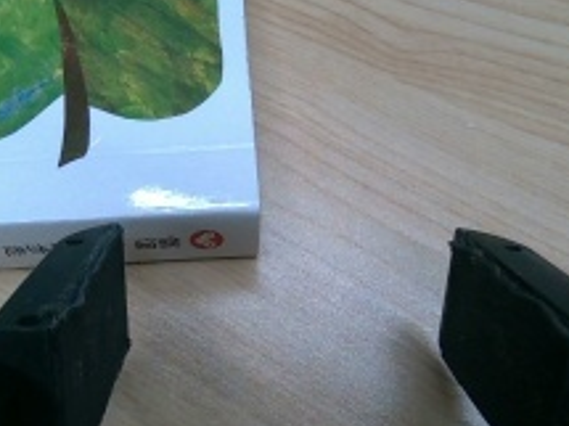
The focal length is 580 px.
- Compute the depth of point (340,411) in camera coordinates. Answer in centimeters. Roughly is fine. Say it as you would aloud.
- ten centimetres
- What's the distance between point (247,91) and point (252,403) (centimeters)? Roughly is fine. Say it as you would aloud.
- seven centimetres
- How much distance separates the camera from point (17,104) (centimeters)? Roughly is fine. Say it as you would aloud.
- twelve centimetres
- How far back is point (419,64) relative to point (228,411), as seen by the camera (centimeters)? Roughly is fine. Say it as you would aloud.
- five centimetres
